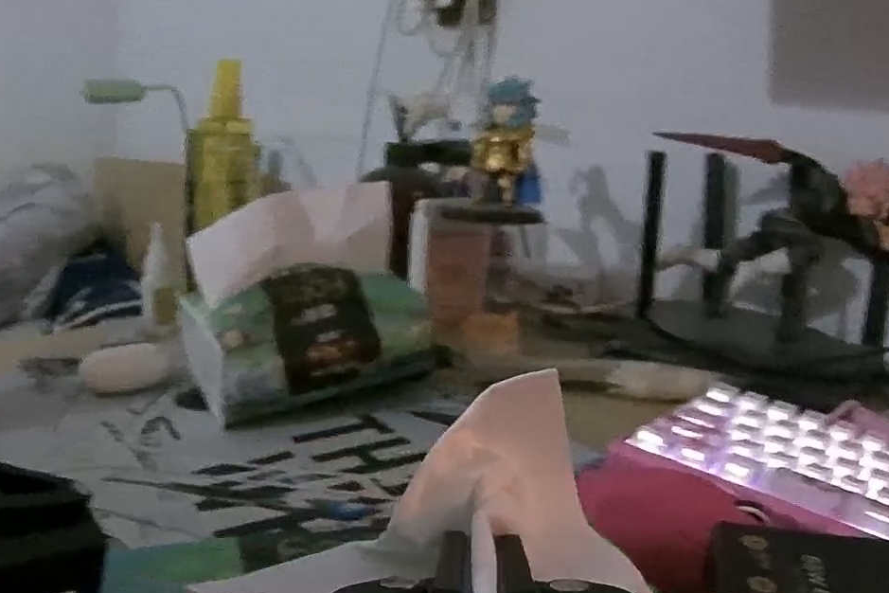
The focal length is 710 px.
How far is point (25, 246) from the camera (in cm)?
153.2
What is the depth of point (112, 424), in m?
0.36
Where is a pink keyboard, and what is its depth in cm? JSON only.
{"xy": [880, 500], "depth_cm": 27.1}
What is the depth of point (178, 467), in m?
0.32
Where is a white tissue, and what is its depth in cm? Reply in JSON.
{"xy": [339, 226], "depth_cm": 39.8}
